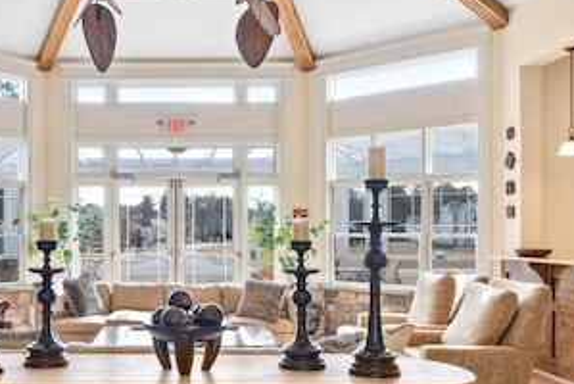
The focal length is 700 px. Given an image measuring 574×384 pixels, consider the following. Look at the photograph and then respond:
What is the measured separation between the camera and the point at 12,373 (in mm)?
2574

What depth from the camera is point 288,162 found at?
31.6 feet

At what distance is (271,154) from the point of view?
384 inches

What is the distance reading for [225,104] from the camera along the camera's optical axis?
9.66m

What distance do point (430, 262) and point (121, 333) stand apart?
4.21 meters

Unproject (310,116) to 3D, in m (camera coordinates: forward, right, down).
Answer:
(9.74, 0.27, -1.00)

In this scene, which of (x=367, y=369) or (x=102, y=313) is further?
(x=102, y=313)

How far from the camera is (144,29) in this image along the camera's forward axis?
29.9 feet

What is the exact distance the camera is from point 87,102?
30.6 feet

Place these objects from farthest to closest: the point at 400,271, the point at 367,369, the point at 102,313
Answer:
the point at 400,271 → the point at 102,313 → the point at 367,369

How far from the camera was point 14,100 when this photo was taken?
29.2ft

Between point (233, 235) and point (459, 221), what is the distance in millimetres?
2886

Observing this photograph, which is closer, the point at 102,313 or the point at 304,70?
the point at 102,313

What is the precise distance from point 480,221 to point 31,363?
656 cm

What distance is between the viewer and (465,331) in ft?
17.5

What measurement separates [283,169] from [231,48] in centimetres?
174

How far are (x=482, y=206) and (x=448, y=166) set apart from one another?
0.69m

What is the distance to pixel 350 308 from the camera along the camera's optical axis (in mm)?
9162

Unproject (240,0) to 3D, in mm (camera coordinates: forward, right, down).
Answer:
(4595, -310, -1201)

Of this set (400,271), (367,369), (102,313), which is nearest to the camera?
(367,369)

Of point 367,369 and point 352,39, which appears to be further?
point 352,39

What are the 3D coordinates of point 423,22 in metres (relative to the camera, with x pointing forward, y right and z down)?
(8.89, 1.55, -1.97)

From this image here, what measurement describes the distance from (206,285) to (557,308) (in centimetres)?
394
